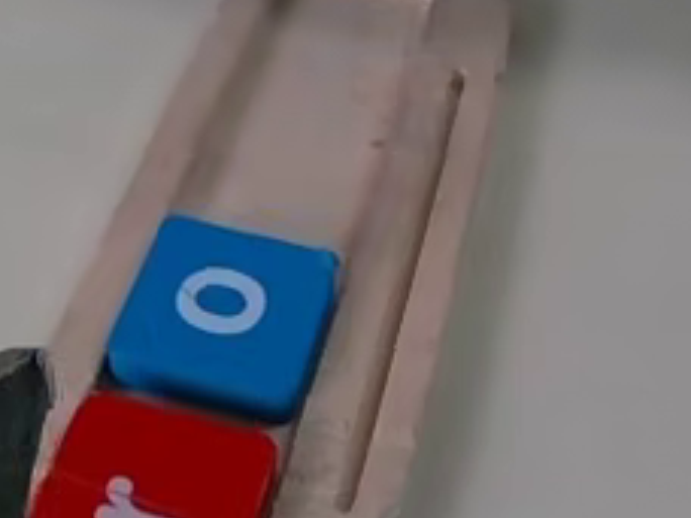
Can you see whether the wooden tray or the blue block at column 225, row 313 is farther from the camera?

That would be the wooden tray.

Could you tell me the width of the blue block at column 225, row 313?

About 3.1 centimetres across.

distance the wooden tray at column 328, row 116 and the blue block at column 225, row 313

I get 5.9 centimetres.

